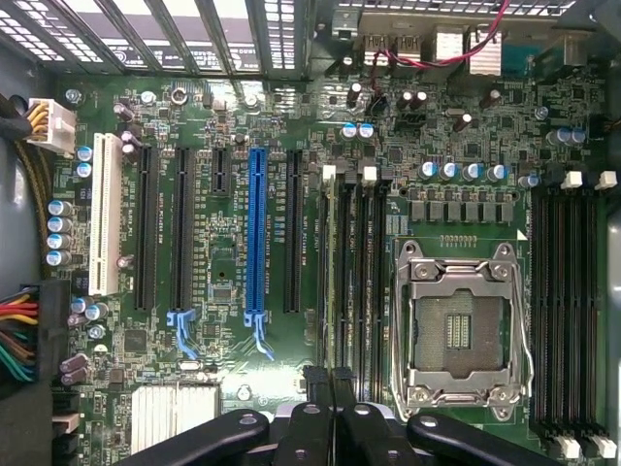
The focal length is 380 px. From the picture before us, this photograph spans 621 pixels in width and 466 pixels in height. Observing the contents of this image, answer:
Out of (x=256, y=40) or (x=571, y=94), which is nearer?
(x=256, y=40)

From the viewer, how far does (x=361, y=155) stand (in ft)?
0.73

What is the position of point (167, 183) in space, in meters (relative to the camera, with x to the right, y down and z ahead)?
(-0.081, -0.030, 0.217)

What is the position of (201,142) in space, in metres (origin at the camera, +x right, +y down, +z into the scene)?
(-0.062, -0.055, 0.218)

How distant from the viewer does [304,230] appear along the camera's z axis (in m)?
0.22

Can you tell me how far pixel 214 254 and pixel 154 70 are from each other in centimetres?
10.9

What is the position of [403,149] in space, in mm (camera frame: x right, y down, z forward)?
(55, -52, 223)

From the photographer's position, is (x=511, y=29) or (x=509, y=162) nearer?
(x=511, y=29)

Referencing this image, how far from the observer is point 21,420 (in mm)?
169

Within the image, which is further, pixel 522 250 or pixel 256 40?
pixel 522 250

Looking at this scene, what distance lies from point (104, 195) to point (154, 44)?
82 millimetres

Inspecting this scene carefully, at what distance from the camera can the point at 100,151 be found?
0.20 meters

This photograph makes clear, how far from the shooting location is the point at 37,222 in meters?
0.21

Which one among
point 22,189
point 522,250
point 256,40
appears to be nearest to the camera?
point 256,40

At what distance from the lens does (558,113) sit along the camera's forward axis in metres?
0.23

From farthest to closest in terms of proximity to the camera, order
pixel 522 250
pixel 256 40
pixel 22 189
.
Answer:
pixel 522 250, pixel 22 189, pixel 256 40

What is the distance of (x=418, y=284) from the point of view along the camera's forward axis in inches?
8.46

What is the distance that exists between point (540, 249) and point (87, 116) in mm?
272

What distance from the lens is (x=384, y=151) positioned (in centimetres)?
22.2

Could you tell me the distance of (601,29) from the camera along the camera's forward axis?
195 mm

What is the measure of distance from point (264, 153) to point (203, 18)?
72 millimetres

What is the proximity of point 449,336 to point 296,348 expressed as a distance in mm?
88

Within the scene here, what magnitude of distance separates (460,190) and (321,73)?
10.6 cm
